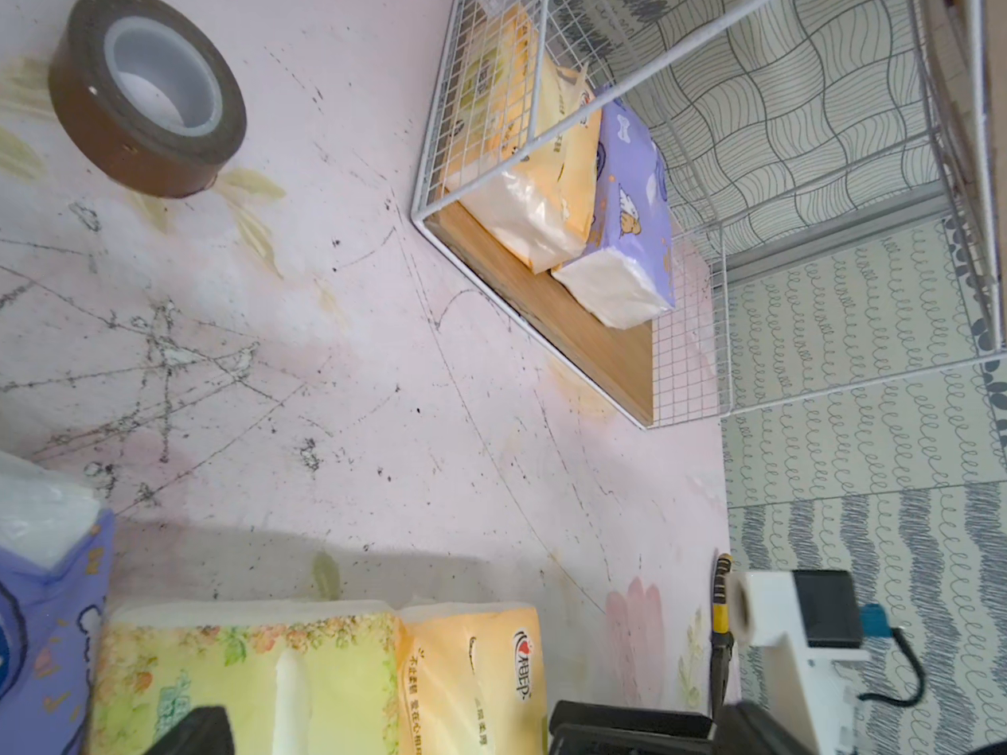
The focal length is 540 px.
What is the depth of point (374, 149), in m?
0.29
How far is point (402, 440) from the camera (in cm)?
27.5
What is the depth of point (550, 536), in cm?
36.1
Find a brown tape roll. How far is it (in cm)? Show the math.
Position in the image: (141, 81)
Edge pixels: (89, 158), (198, 28)
Apparent size = √((198 - 89)² + (158 - 28)²) = 170 px
True size ≈ 6.0 cm
Depth = focal length × true size / apparent size = 540 × 6.0 / 170 = 19.1 cm
